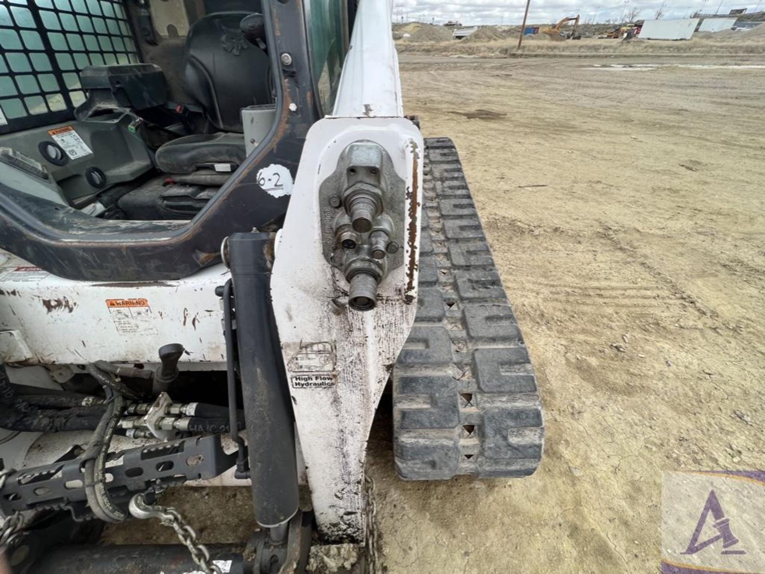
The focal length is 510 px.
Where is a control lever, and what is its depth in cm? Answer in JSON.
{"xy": [167, 366], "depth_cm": 119.6}
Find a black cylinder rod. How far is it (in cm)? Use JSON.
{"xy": [263, 382], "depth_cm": 108.1}
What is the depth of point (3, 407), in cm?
134.0
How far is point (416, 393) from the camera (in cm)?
145.2
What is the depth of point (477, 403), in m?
1.446
